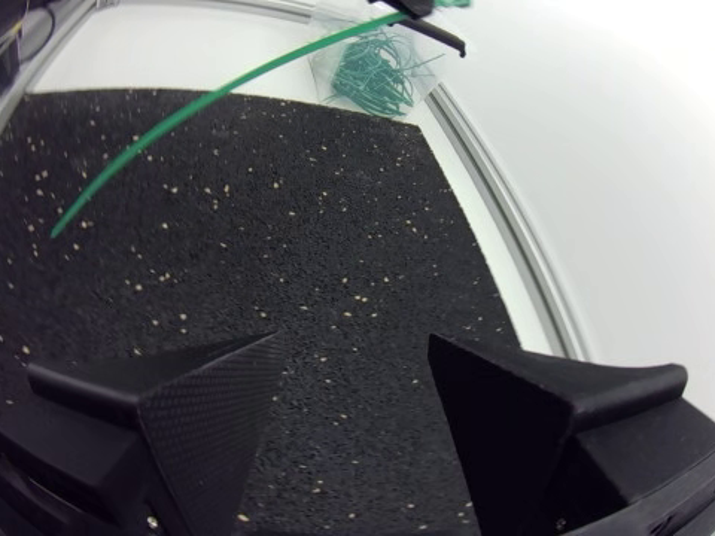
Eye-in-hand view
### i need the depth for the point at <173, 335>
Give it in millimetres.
roughly 215 mm

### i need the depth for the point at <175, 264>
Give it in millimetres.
roughly 240 mm

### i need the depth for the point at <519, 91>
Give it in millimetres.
roughly 459 mm

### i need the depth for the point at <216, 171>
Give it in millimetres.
roughly 297 mm

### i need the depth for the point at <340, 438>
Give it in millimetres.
roughly 229 mm

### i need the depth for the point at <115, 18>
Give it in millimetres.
roughly 358 mm

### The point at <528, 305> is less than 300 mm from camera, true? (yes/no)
no

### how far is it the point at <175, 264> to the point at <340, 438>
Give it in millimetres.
roughly 184 mm

